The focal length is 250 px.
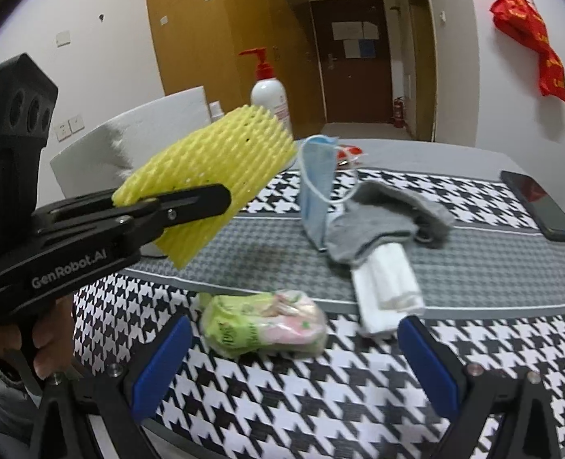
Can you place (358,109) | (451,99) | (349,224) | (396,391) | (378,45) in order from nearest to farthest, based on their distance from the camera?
(396,391)
(349,224)
(451,99)
(378,45)
(358,109)

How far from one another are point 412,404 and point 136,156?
0.293 m

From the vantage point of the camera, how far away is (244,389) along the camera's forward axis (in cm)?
13.1

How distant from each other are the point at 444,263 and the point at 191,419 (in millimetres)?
230

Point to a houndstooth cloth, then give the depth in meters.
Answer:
(293, 398), 0.122 meters

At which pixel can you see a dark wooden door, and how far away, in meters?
[352, 58], 2.875 meters

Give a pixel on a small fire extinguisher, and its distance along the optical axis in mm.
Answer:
(398, 111), 2985 mm

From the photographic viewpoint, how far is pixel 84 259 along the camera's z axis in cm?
6.7

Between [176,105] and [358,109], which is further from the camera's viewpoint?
[358,109]

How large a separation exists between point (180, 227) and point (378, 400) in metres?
0.153

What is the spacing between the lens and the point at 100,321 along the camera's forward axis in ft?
0.637

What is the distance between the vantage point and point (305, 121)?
2534 mm

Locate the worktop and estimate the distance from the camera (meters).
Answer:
[435,155], 0.365 meters

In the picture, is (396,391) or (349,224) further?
(349,224)

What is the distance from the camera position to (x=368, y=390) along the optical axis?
0.117 m

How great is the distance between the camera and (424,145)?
0.409m

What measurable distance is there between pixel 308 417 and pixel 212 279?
0.147 meters

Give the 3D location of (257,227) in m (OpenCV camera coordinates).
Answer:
(-0.028, -0.002, 0.273)

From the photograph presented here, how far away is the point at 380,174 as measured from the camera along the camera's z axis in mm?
329

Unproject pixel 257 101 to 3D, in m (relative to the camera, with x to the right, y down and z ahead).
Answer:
(-0.037, -0.182, 0.319)

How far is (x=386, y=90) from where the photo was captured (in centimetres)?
301.0
